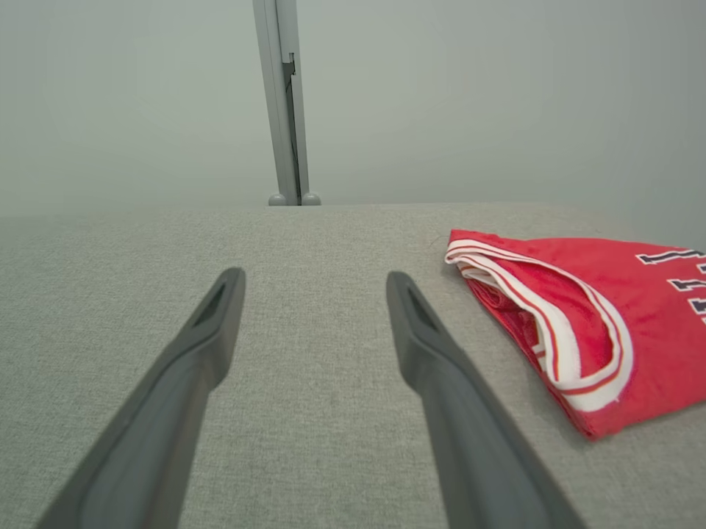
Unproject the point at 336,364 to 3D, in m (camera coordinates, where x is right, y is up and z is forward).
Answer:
(-0.011, -0.067, 0.240)

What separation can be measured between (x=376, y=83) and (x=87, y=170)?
62.1 cm

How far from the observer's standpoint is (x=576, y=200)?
0.723 m

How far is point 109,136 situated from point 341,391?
2.390ft

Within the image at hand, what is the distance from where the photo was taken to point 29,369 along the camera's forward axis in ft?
0.758

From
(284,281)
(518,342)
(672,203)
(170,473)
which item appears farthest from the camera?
(672,203)

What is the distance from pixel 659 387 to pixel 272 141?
0.638 meters

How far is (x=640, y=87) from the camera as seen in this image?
60.1 cm

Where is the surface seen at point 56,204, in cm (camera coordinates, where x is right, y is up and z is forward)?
(-68.1, 13.9, 75.4)

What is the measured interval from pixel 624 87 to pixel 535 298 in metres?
0.563

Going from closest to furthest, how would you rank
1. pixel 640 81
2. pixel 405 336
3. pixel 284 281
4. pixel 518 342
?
1. pixel 405 336
2. pixel 518 342
3. pixel 284 281
4. pixel 640 81

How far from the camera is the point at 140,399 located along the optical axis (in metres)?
0.062

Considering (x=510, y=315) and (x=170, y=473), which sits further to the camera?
(x=510, y=315)

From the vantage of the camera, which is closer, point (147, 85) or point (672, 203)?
point (147, 85)

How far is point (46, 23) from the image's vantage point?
1.791ft

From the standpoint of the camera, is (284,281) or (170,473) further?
(284,281)

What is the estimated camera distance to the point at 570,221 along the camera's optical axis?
0.415 m

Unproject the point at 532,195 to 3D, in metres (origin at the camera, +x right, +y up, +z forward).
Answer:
(0.343, 0.134, 0.721)

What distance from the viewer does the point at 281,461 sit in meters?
0.192

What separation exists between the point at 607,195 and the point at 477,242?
0.563 meters

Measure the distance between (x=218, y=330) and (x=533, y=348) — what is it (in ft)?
0.711

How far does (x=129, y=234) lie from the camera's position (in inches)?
15.26

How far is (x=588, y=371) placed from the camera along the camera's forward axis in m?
0.215
